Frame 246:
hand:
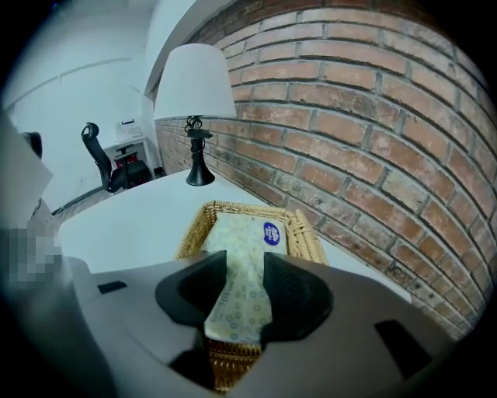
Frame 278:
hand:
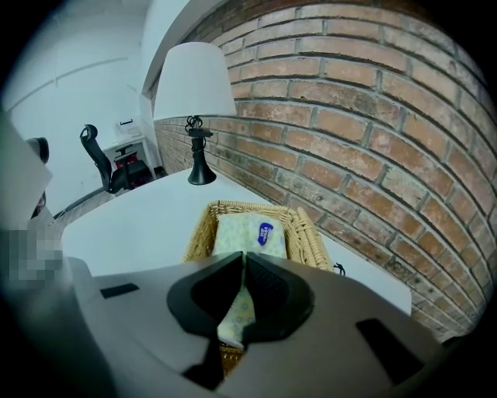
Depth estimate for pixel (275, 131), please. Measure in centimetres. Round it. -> 29 centimeters
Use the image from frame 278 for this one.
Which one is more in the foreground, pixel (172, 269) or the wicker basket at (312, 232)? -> Pixel (172, 269)
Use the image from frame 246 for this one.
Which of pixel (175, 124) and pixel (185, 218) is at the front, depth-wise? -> Pixel (185, 218)
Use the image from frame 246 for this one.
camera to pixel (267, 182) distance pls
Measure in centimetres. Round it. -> 38 centimeters
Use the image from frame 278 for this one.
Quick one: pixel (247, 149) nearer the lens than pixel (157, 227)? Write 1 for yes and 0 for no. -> 0
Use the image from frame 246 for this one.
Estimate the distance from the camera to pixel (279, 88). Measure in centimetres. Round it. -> 23 centimeters
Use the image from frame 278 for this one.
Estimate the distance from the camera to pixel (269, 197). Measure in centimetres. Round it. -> 41 centimeters
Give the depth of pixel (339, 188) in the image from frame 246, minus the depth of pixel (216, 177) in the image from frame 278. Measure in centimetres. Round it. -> -17 centimeters
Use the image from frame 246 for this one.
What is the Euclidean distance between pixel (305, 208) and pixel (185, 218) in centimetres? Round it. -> 31 centimeters
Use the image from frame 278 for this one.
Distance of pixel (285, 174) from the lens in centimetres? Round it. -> 33 centimeters
